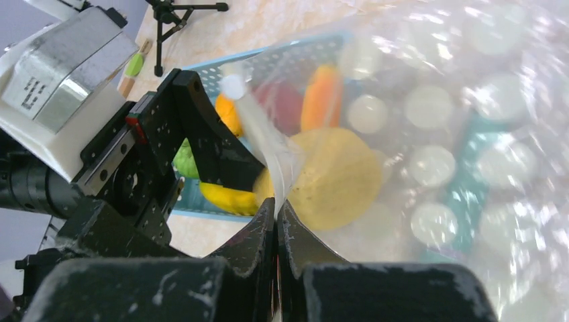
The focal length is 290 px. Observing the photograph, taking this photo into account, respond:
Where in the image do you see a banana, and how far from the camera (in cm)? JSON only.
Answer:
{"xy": [225, 198], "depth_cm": 38.4}

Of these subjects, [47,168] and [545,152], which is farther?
[545,152]

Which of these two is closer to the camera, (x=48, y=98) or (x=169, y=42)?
(x=48, y=98)

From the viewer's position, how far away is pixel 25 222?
62.8 cm

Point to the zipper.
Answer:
[258, 127]

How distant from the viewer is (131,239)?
0.456 feet

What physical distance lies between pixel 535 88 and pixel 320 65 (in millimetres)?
206

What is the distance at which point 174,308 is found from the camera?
0.030 metres

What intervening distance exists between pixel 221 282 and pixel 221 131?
0.637 ft

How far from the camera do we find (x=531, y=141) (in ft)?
0.881

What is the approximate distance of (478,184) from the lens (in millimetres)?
275

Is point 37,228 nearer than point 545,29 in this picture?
No

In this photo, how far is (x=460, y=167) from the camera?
280 millimetres

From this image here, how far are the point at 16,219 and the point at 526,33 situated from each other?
912mm

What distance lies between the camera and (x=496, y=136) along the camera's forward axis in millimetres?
276

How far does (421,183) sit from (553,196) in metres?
0.111

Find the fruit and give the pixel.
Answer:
[335, 178]

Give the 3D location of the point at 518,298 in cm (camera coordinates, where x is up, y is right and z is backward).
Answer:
(-12.3, 21.1, -25.9)

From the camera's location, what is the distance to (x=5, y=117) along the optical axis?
0.401 ft

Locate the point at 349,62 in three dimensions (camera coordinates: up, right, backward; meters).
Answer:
(0.102, 0.066, -0.291)
